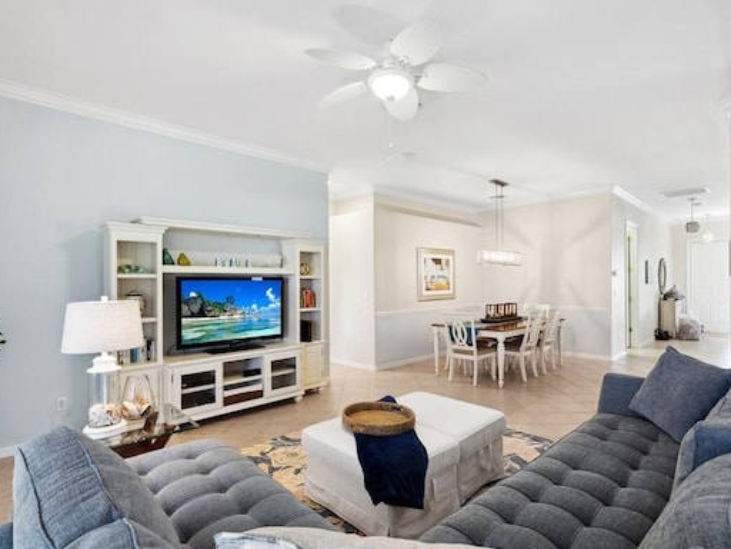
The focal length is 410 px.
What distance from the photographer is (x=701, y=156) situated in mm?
4876

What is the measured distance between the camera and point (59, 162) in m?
3.21

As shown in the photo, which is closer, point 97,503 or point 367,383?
point 97,503

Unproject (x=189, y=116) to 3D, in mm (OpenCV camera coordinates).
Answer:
(-1531, -1366, 3563)

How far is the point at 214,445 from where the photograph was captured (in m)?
1.96

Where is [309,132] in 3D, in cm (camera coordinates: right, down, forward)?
(-54, -136, 396)

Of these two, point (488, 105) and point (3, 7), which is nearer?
point (3, 7)

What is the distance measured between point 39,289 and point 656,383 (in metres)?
4.18

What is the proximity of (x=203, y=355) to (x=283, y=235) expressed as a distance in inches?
57.9

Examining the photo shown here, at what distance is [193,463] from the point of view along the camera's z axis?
1.75 metres

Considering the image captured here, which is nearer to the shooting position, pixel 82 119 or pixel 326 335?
pixel 82 119

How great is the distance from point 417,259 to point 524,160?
235 centimetres

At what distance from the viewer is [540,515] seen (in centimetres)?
141

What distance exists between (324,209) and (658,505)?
14.0 feet

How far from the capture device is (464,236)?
773 cm

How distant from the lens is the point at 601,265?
21.5 feet

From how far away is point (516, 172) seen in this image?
5.50m

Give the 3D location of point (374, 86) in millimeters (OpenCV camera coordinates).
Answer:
(52, -1089, 2416)

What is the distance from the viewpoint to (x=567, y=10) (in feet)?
7.41

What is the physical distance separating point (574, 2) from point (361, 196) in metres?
4.29

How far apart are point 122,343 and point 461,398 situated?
340cm

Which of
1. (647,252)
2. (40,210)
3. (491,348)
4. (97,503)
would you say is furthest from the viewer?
(647,252)

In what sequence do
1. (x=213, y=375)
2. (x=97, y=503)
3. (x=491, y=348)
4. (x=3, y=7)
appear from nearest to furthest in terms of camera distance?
1. (x=97, y=503)
2. (x=3, y=7)
3. (x=213, y=375)
4. (x=491, y=348)
